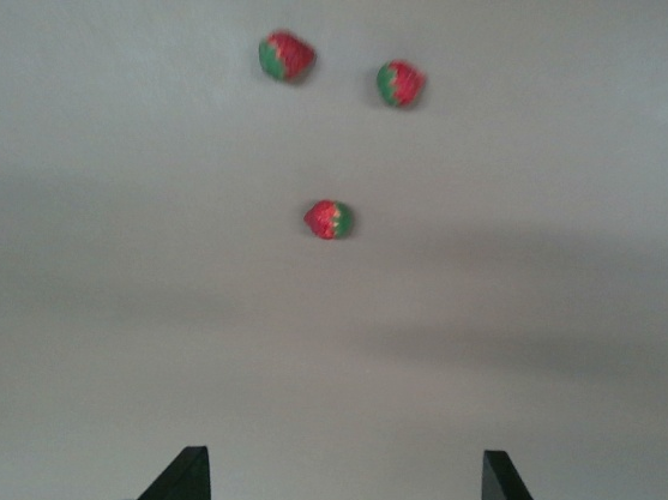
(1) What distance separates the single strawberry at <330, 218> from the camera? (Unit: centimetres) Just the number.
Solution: 36.6
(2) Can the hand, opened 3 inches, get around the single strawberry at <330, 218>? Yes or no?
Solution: Yes.
